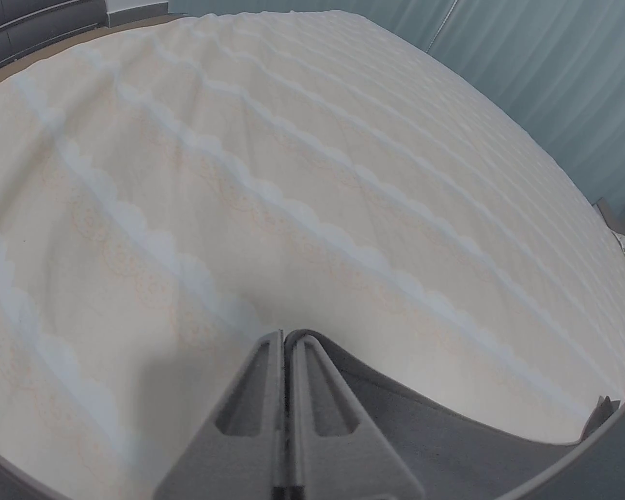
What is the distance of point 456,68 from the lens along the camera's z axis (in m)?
0.886

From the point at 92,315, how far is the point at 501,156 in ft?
1.951

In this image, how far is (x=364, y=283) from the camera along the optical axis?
15.9cm

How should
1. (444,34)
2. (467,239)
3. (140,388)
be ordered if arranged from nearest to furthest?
1. (140,388)
2. (467,239)
3. (444,34)

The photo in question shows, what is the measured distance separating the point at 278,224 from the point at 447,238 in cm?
15.1

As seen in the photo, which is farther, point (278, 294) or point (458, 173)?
point (458, 173)

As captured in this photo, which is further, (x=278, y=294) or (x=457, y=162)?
(x=457, y=162)

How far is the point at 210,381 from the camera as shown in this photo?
0.105 m

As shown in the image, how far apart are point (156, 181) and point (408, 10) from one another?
1311 mm

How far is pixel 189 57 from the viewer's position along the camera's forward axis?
206 millimetres

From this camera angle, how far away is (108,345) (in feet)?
0.304

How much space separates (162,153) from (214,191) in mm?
49

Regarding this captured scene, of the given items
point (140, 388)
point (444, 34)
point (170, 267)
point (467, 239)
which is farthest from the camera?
point (444, 34)

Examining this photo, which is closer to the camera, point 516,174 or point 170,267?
point 170,267

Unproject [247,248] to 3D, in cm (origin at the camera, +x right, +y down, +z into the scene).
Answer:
(-3.7, 0.0, 14.2)

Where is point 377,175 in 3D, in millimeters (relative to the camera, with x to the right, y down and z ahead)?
(59, -65, 217)

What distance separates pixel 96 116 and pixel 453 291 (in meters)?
0.307

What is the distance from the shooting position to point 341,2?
862 millimetres

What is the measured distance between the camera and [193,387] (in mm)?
101

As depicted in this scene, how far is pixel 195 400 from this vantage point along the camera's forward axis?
0.099 metres

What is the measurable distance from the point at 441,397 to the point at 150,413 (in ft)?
0.518

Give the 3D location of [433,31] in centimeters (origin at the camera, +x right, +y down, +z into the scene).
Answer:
(57.2, -93.4, 80.9)

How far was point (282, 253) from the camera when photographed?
148 millimetres
